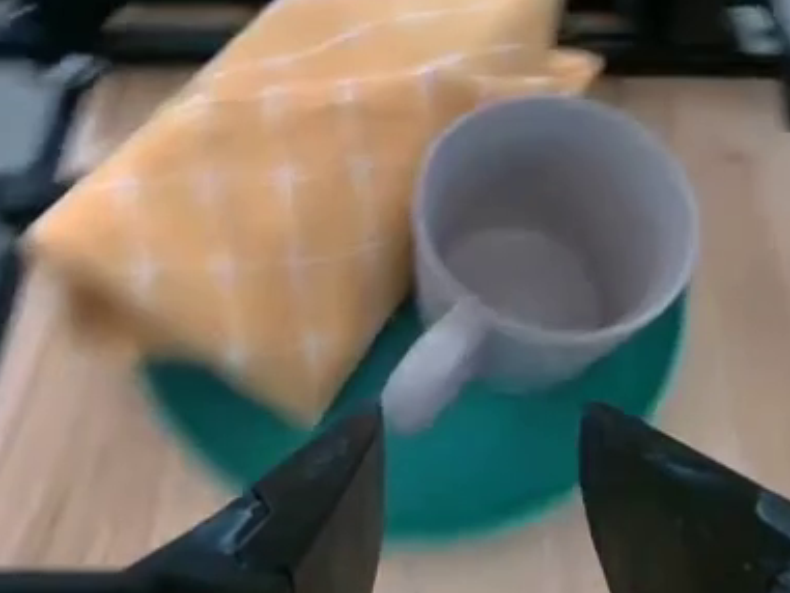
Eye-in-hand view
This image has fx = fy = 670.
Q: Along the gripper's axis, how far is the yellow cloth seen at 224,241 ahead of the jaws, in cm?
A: 16.3 cm.
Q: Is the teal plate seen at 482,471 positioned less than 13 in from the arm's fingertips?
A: Yes.
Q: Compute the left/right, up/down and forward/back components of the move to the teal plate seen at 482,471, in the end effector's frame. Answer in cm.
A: Right: 1.7 cm; down: 11.6 cm; forward: 16.3 cm.
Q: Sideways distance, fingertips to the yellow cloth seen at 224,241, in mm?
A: Left: 88 mm.
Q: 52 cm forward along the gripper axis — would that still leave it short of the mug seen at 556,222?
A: No.
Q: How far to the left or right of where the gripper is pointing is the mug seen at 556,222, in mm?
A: Right: 55 mm.
